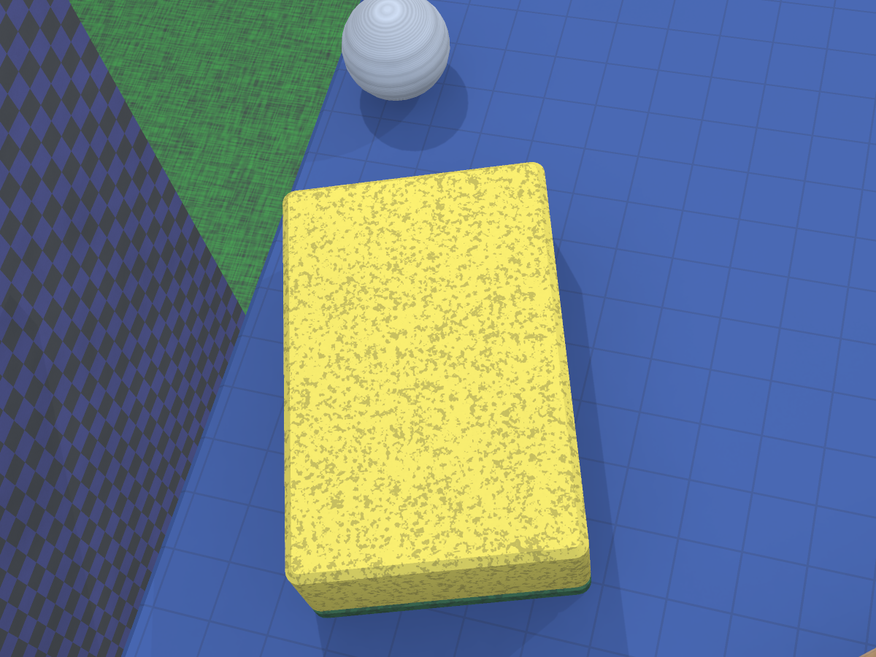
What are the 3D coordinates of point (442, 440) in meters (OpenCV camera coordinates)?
(0.001, 0.027, 0.312)

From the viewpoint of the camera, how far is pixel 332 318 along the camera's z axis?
33.2 centimetres

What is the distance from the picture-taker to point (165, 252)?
82.4cm

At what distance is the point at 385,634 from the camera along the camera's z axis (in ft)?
1.08

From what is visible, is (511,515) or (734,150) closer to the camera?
(511,515)

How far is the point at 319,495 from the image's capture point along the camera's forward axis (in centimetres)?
31.0

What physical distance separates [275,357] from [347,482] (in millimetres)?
69

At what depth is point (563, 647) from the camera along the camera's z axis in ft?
1.05

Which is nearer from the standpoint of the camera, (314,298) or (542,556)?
(542,556)

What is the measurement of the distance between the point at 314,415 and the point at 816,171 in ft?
0.54

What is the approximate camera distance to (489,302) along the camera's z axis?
328mm

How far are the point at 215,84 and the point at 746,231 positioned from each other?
911mm

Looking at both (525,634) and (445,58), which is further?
(445,58)

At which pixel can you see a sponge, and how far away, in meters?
(428, 396), 0.318 meters

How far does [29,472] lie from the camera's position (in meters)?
0.71

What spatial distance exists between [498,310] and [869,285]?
0.355 ft

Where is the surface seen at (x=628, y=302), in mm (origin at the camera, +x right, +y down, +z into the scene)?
(54, -7, 362)

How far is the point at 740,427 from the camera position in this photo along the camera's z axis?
1.120ft
